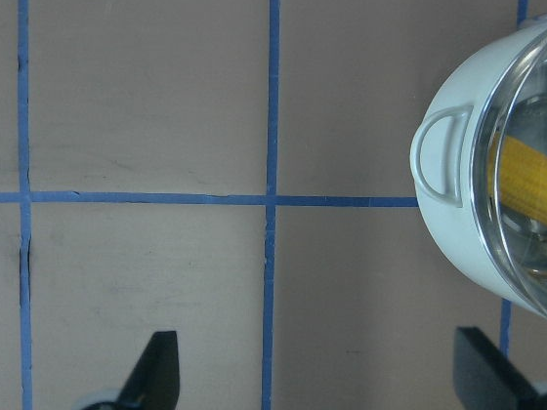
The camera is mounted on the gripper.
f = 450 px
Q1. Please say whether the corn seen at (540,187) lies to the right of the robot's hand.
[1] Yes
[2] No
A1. [1]

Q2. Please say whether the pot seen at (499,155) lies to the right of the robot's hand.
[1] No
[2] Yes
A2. [2]

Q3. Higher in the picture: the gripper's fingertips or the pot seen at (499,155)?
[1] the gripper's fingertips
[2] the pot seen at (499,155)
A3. [2]

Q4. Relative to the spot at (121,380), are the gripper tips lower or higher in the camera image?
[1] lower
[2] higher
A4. [2]

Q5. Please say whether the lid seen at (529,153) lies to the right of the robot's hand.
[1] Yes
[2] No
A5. [1]

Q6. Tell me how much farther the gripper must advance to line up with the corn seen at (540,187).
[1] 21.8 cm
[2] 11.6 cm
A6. [1]

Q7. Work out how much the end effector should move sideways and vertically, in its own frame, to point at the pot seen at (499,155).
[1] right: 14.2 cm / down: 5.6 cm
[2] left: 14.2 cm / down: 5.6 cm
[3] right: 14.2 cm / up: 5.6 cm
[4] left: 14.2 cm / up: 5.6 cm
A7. [3]

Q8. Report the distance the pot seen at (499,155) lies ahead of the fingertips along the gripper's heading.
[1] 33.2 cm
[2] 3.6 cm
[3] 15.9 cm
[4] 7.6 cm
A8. [3]

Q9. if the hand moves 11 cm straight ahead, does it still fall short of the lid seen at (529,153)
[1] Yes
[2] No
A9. [1]

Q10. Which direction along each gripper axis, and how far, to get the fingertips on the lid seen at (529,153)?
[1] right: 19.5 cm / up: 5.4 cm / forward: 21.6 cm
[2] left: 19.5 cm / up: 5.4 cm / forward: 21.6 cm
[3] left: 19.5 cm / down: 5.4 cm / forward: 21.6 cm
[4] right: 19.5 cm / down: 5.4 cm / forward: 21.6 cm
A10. [1]

